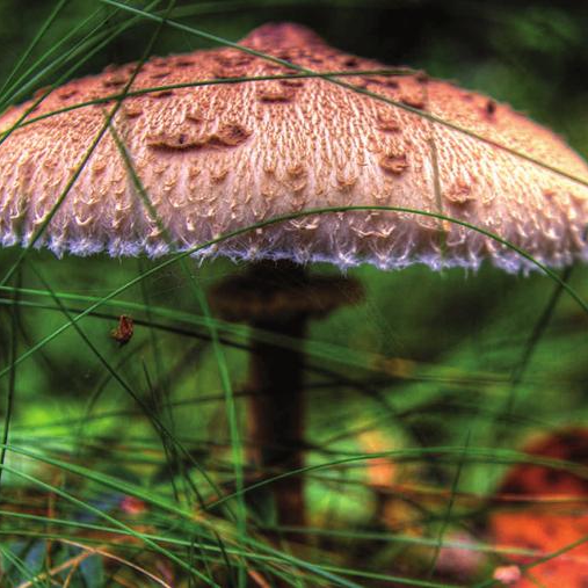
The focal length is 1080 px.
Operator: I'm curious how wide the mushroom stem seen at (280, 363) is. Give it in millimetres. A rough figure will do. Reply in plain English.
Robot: Around 17mm across.
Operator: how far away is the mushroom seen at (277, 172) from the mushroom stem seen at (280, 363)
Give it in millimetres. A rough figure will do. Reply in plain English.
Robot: My estimate is 98mm.
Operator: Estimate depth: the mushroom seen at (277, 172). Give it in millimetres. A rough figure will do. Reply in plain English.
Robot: Estimated at 250mm.
